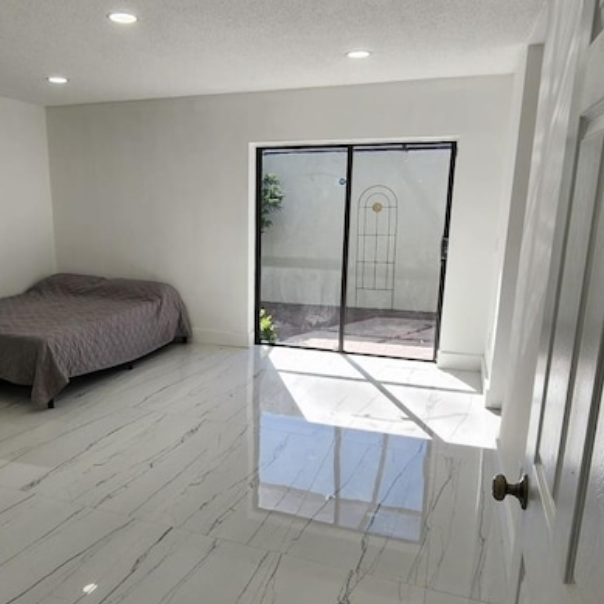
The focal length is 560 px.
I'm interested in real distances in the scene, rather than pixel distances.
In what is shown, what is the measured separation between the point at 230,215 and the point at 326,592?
3.87 metres

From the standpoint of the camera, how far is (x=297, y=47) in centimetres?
361

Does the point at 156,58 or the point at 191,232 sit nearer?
the point at 156,58

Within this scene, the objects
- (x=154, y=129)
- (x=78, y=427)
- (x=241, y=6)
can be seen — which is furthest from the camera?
(x=154, y=129)

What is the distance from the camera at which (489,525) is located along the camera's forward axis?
2.63m

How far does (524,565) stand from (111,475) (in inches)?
90.9

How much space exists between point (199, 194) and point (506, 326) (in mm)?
3036

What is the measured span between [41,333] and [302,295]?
8.62 feet

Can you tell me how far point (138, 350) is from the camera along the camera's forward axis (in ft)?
15.5

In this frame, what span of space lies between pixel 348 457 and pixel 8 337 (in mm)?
2483

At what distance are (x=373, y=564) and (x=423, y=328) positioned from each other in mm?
3458

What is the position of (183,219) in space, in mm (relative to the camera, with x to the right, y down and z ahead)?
(-1184, -811, 5483)

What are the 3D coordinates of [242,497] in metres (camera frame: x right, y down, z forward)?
(-0.30, 0.97, 2.73)

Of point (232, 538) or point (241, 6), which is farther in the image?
point (241, 6)

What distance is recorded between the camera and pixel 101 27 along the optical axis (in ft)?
10.0

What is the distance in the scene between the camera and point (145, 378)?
178 inches

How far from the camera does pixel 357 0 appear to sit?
2820mm

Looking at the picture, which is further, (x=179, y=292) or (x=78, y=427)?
(x=179, y=292)

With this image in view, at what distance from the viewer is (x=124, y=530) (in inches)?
94.3

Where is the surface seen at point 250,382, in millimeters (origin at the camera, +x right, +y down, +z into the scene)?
(-431, 661, 4522)

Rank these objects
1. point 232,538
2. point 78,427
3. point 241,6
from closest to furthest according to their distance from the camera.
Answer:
point 232,538 → point 241,6 → point 78,427

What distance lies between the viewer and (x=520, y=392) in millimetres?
2970

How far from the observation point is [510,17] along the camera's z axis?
320 centimetres
